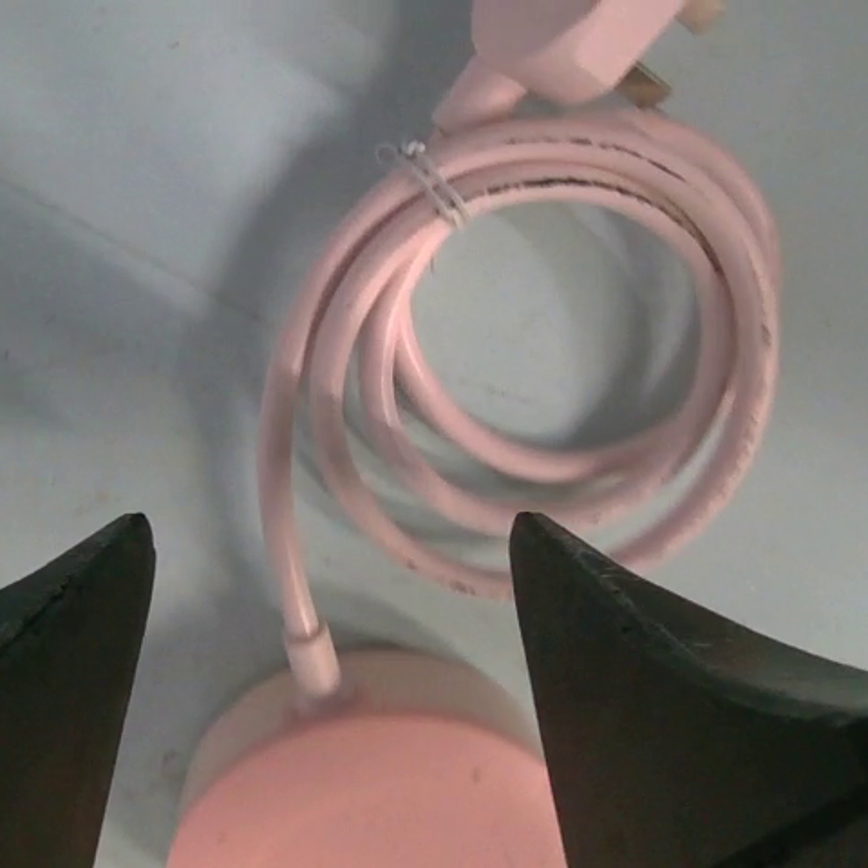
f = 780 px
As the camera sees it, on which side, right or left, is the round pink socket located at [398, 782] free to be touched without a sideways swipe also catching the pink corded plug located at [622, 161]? left
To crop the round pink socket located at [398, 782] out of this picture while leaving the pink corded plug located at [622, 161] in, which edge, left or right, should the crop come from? left
